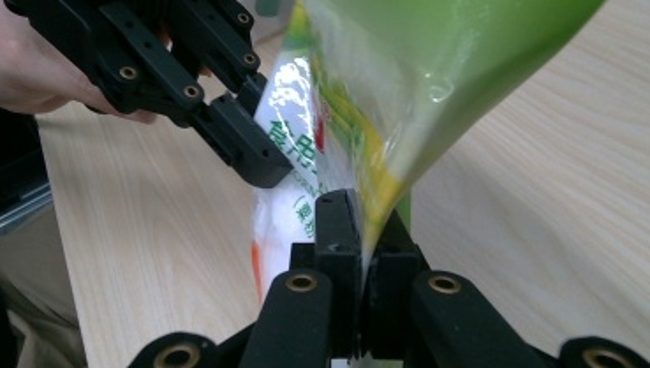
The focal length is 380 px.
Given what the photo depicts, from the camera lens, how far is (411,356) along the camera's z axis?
0.237 ft

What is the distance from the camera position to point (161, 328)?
0.728 ft

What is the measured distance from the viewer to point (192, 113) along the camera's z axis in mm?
148

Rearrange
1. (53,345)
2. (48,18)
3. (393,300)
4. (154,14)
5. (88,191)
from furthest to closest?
1. (53,345)
2. (88,191)
3. (154,14)
4. (48,18)
5. (393,300)

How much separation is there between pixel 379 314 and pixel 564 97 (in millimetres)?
265

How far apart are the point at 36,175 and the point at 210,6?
132.7cm

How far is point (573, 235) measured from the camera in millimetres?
216

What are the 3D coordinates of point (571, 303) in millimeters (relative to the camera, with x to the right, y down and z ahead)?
(125, 61, 196)

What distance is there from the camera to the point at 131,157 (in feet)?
1.023

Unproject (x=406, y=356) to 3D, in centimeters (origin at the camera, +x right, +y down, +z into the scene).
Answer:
(1.6, 3.4, 7.5)

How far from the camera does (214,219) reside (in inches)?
10.32

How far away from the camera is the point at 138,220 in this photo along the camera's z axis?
27.2 cm

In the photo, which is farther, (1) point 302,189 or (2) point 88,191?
(2) point 88,191

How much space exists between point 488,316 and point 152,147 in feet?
1.016

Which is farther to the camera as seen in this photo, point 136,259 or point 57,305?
point 57,305

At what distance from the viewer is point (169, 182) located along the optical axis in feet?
0.949

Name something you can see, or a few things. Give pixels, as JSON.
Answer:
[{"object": "bag", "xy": [432, 60]}]

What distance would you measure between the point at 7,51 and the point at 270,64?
205 mm
